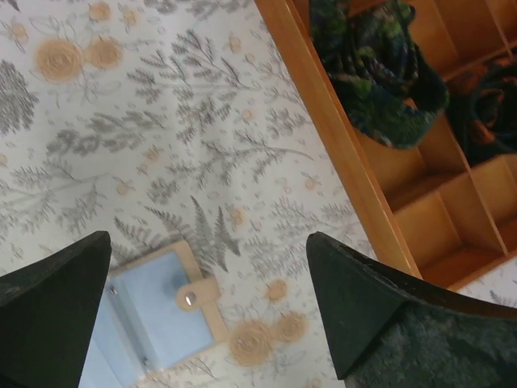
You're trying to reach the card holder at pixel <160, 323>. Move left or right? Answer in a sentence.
To bring the tool in line with the card holder at pixel <160, 323>, nudge it left.
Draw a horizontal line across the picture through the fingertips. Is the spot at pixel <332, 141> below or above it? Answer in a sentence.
The spot at pixel <332, 141> appears above the fingertips in the picture.
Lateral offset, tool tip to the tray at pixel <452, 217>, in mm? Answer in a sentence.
The arm's lateral step to align the jaws with the tray at pixel <452, 217> is 238 mm right.
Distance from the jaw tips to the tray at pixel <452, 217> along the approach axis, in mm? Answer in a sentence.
Moving straight along its axis, the tool tip reaches the level of the tray at pixel <452, 217> after 121 mm.
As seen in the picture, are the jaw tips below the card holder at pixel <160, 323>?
No.
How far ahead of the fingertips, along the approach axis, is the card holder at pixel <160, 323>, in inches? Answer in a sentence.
The forward offset of the card holder at pixel <160, 323> from the gripper's fingertips along the gripper's axis is 1.3 in.
